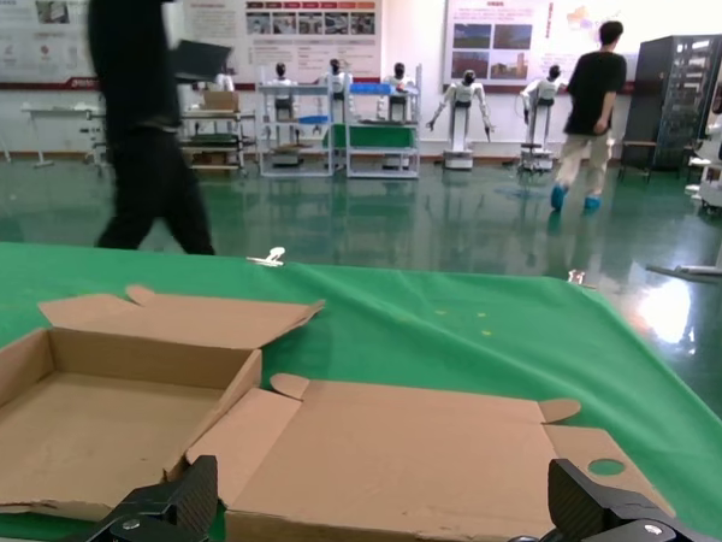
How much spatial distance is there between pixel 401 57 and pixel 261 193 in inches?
101.58

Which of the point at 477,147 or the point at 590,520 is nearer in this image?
the point at 590,520

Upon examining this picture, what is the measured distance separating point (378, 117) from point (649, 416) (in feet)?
16.794

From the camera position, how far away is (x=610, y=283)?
261.4 cm

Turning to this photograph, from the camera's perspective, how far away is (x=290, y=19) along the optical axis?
18.440 ft

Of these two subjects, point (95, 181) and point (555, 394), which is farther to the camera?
point (95, 181)

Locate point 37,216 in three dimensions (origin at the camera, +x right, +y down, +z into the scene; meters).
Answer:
(-2.518, -0.426, 3.679)

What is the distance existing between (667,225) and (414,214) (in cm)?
201.0

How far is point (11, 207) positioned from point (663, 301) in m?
4.734

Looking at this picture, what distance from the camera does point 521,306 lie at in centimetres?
70.4

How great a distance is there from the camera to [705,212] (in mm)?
4095

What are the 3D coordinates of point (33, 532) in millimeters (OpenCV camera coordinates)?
(-233, 186, 332)

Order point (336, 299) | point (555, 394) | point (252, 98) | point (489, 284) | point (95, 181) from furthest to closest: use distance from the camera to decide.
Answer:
point (252, 98) > point (95, 181) > point (489, 284) > point (336, 299) > point (555, 394)

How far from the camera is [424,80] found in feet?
18.620

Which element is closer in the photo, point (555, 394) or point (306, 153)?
point (555, 394)

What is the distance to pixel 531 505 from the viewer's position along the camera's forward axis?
31.3 centimetres

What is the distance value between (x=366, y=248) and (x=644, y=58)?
4.395 metres

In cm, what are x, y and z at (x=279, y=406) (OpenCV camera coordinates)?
(-7.6, 12.7, 44.0)

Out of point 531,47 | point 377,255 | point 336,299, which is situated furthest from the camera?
point 531,47

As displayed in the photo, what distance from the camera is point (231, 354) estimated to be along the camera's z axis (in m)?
0.484

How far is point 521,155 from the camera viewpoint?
5.544 meters

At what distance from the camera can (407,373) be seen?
1.753 feet

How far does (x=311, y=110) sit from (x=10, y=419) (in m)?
5.341
